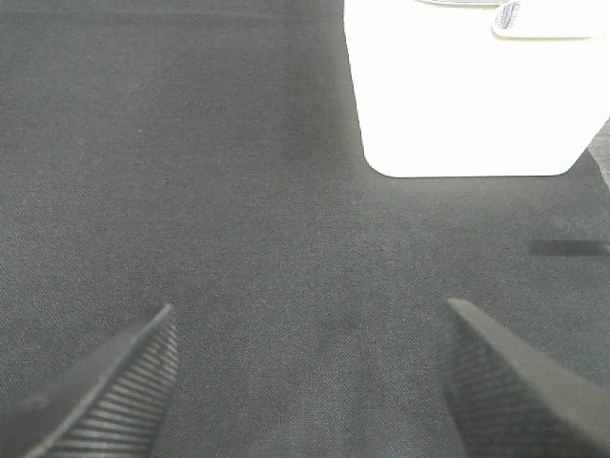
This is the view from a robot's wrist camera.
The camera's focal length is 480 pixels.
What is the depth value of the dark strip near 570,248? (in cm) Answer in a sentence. The depth is 42.8 cm.
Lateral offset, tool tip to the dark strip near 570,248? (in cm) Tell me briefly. Should be 24.1 cm to the right.
